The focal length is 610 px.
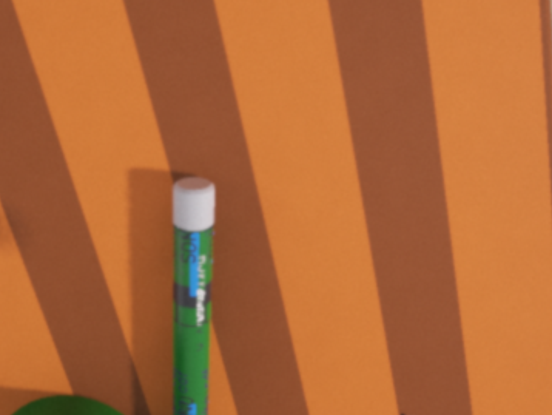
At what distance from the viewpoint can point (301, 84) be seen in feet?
0.57

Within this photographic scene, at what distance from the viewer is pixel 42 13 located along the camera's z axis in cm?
16.3

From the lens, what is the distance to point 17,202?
18.6 centimetres

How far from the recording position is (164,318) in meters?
0.20

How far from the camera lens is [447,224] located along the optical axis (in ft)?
0.64

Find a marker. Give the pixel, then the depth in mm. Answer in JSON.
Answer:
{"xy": [191, 334], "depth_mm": 194}

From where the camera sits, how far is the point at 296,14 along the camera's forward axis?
0.17 meters
